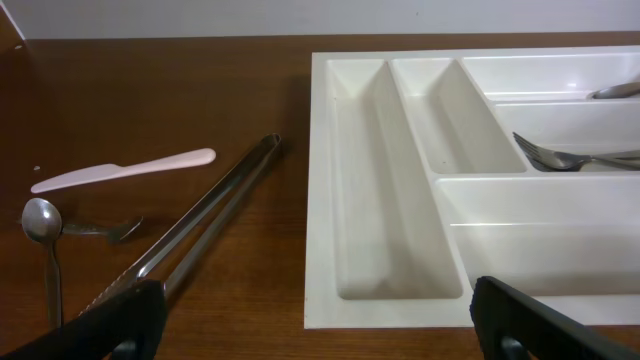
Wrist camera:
**Question:** If this photo were flipped top-to-bottom, would the metal spoon near [41, 215] appear to the right or left of the fork near [561, 160]?
**Answer:** left

**Question:** Relative to the metal spoon near [41, 215], does the gripper go away from or toward it when sliding slightly right in the camera's view?
**Answer:** away from

